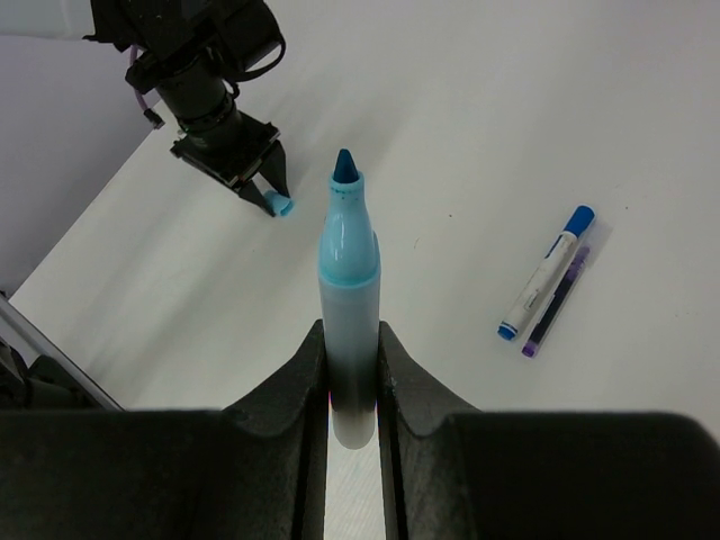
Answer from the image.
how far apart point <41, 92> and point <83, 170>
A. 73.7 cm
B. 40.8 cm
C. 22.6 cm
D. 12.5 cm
D.
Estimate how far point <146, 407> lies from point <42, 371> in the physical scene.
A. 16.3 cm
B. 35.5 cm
A.
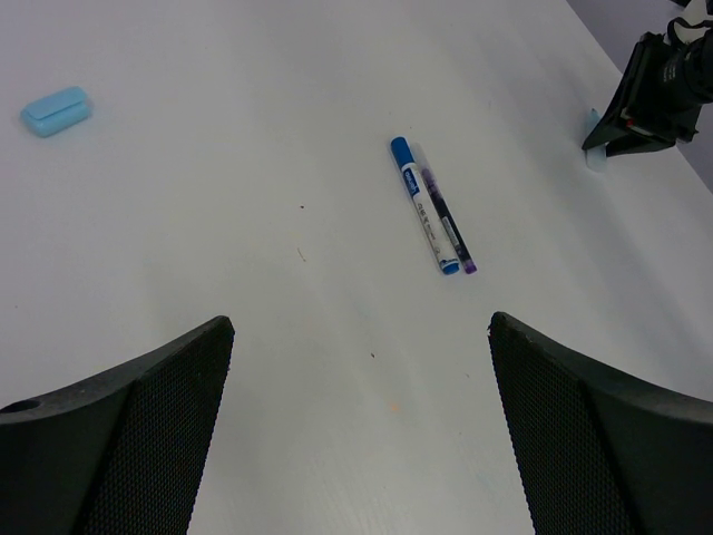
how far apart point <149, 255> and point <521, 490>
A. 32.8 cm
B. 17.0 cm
A.
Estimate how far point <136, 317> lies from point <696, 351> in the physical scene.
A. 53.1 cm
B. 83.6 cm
A.
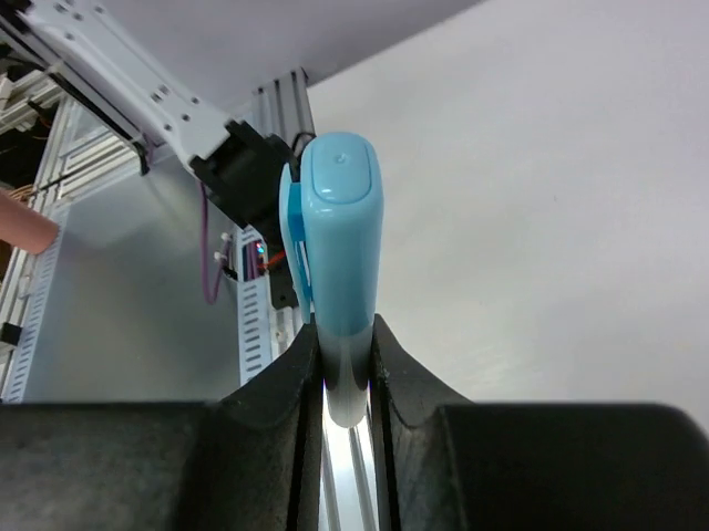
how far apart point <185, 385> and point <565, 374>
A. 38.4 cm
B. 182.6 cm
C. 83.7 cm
A.
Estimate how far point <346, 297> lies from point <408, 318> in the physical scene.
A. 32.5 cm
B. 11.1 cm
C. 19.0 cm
A.
